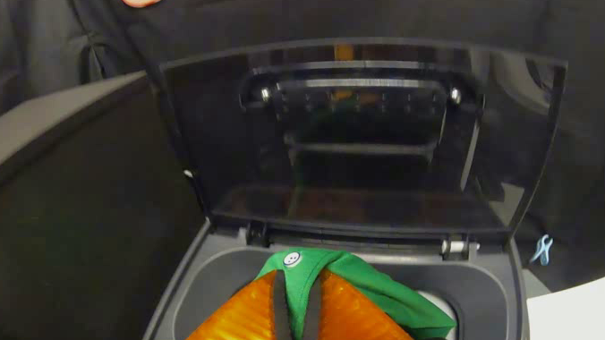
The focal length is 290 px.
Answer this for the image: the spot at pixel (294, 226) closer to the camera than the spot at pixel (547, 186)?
yes
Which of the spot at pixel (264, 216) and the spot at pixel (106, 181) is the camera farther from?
the spot at pixel (264, 216)
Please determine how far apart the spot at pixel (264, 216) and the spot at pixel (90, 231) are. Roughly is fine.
196 millimeters
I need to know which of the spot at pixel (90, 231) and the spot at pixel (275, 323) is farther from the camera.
the spot at pixel (90, 231)
